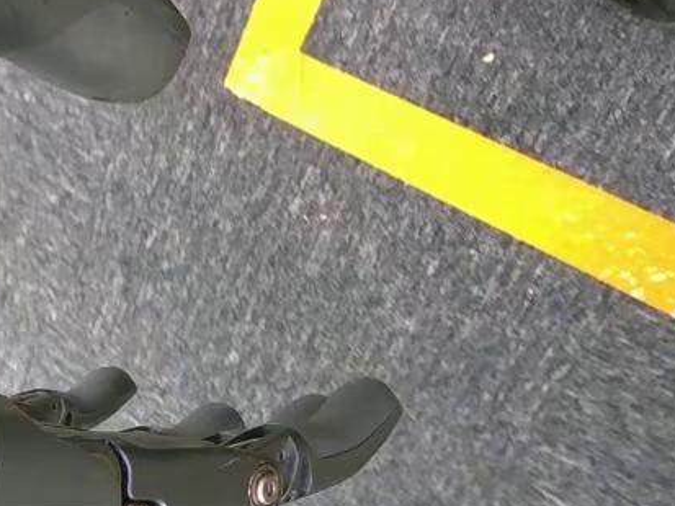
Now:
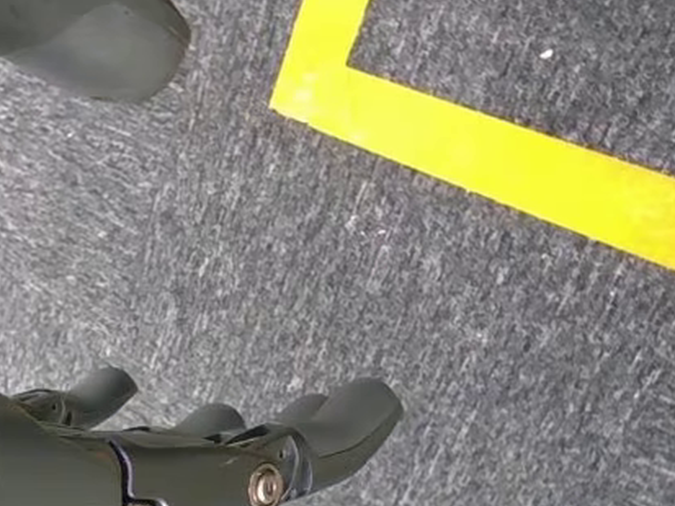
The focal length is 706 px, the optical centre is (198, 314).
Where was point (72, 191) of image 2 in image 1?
[26, 154]
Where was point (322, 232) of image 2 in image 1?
[267, 213]
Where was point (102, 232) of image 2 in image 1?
[53, 197]
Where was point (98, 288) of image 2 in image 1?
[47, 252]
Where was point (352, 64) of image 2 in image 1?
[306, 50]
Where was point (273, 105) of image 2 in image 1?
[228, 84]
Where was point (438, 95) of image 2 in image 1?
[385, 88]
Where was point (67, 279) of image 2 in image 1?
[17, 241]
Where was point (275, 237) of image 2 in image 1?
[222, 214]
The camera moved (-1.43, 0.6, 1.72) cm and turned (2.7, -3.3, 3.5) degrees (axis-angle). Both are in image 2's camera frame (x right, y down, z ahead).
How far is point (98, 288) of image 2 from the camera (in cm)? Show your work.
In image 1: (47, 252)
Lens distortion: small
Corrected for the turn = (47, 252) rotated by (-2.7, 3.3, -3.5) degrees = (87, 294)
Parallax in x = 87 - 98 = -11 px
Pixels from centre = 87 - 198 = -111 px
Depth = (focal length * move right - pixels from centre * move ahead) / parallax = (706 * (-1.43) - (-111) * 1.72) / (-11) = (-1009.58 - (-190.92)) / (-11) = -818.66 / (-11) = 74.4 cm
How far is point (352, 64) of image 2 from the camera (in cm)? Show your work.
In image 1: (306, 50)
Lens distortion: small
Corrected for the turn = (306, 50) rotated by (-2.7, 3.3, -3.5) degrees = (331, 78)
Parallax in x = 331 - 352 = -21 px
Pixels from centre = 331 - 198 = 133 px
Depth = (focal length * move right - pixels from centre * move ahead) / parallax = (706 * (-1.43) - 133 * 1.72) / (-21) = (-1009.58 - 228.76) / (-21) = -1238.34 / (-21) = 59.0 cm
